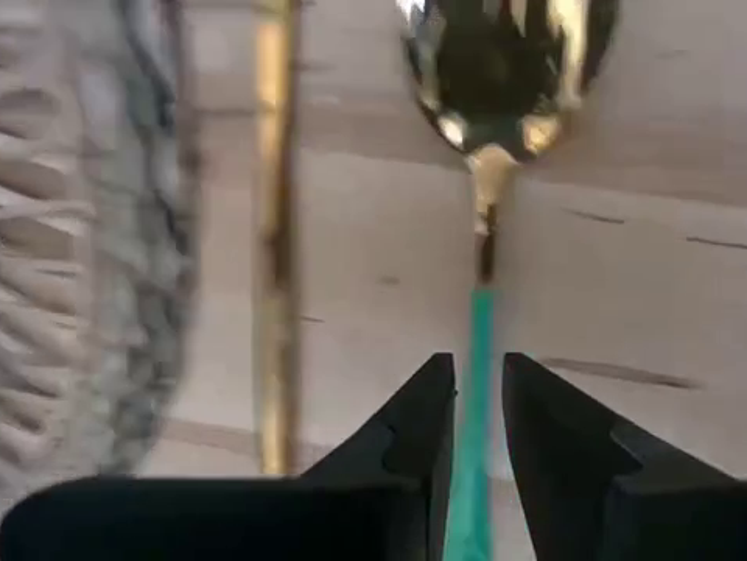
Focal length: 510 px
In this photo, which edge of the teal-handled gold spoon at (501, 70) faces toward the thin gold utensil at (277, 234): right or left? Left
Suppose each object is pasted where the other one was. Is the thin gold utensil at (277, 234) now to the left or right of the teal-handled gold spoon at (501, 70)? Right
